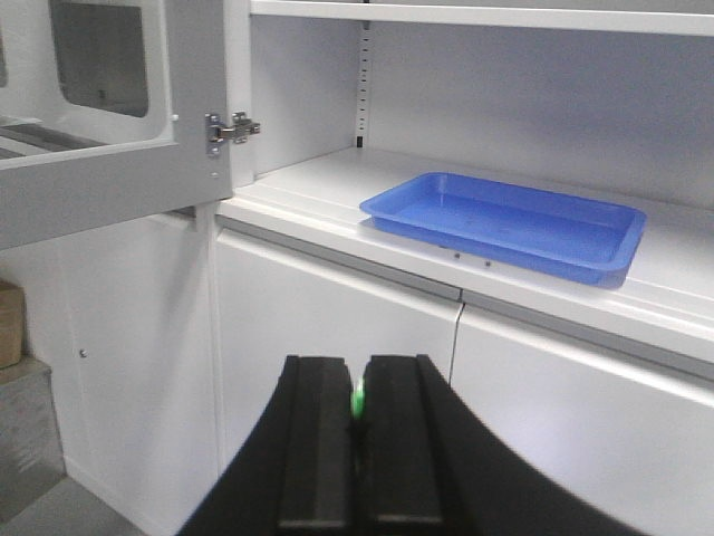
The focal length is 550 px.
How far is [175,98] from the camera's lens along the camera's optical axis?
2.422ft

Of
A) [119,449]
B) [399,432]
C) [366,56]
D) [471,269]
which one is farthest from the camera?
[119,449]

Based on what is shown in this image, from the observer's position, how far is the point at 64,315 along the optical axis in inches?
47.46

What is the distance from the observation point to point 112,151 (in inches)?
26.69

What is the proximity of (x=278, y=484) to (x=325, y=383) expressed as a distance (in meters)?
0.031

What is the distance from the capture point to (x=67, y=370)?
127.2 centimetres

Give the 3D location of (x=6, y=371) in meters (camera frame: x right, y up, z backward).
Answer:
(-0.807, -0.278, -1.281)

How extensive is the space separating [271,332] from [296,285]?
0.349 ft

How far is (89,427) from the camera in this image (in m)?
1.297

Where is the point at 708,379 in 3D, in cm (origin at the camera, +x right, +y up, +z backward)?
(34.3, -12.5, -54.2)

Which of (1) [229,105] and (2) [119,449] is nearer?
(1) [229,105]

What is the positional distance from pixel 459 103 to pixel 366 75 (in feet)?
0.683

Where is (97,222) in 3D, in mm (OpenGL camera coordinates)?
(-327, 35, -700)

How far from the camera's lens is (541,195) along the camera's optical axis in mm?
816

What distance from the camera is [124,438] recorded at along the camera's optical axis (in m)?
1.222

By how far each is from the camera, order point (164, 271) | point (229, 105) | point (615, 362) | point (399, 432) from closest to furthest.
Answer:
point (399, 432)
point (615, 362)
point (229, 105)
point (164, 271)

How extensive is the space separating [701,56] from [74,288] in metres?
1.198

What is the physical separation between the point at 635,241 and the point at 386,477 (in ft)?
2.150

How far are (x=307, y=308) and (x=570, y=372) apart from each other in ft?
1.204

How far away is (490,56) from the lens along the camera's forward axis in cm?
98.8

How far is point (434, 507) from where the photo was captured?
2.97 inches

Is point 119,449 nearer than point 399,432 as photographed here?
No

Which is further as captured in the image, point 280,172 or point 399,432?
point 280,172
